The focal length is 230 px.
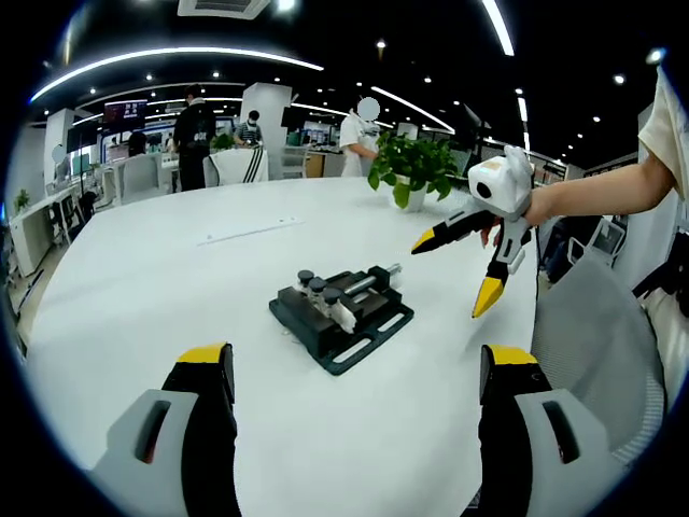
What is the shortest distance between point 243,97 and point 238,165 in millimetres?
4671

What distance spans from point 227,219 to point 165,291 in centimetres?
33.8

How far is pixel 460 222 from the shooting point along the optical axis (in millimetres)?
285

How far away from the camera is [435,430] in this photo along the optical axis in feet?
0.486

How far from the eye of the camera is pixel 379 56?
10.134 feet

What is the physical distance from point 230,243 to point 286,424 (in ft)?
1.251

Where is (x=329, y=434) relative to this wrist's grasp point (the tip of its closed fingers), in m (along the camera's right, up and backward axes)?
(-0.023, -0.094, -0.027)

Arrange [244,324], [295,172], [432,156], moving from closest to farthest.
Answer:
[244,324]
[432,156]
[295,172]

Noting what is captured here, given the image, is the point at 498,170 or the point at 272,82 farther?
the point at 272,82

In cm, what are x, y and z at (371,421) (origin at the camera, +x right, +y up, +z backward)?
(1.6, -15.0, -15.8)

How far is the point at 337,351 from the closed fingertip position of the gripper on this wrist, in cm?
12.3

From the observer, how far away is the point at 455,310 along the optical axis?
1.051ft

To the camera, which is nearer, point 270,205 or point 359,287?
point 359,287

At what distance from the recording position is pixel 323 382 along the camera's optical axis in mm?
192

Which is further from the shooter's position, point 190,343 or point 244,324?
point 244,324

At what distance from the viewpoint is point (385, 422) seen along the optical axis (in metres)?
0.157

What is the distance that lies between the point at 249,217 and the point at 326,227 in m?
0.226

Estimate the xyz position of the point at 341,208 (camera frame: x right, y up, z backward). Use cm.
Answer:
(-3.9, 14.5, -76.5)

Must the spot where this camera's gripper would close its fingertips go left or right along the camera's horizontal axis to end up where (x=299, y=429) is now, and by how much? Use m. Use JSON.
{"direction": "left", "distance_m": 0.048}

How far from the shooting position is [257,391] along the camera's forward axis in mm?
169

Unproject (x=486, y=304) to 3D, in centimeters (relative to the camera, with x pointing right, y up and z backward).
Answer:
(14.6, -5.9, -21.4)

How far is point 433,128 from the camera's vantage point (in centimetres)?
503.8

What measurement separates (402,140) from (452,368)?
0.742 m

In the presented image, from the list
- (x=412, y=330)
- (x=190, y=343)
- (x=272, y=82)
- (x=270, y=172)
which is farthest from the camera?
(x=272, y=82)

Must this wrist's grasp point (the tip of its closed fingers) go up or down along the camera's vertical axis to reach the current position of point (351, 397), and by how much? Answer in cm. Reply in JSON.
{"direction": "down", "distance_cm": 7.9}

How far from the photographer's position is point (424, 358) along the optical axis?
23.3 cm

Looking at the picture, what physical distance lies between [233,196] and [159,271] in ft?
1.815
